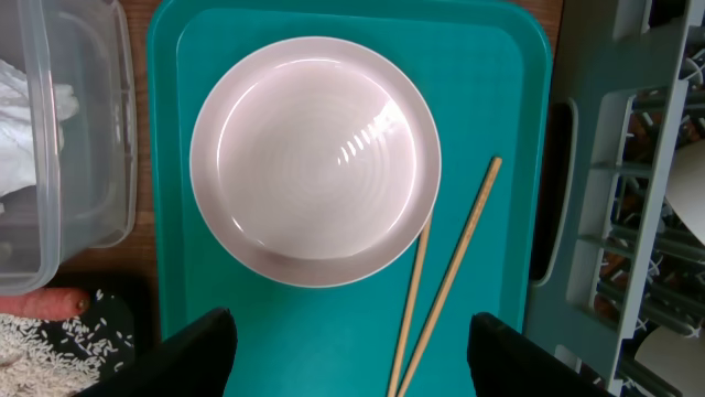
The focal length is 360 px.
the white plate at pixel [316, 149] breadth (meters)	0.185
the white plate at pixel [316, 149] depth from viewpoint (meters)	0.280
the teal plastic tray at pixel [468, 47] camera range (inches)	11.2
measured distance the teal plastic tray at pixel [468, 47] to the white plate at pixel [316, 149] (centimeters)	14.6
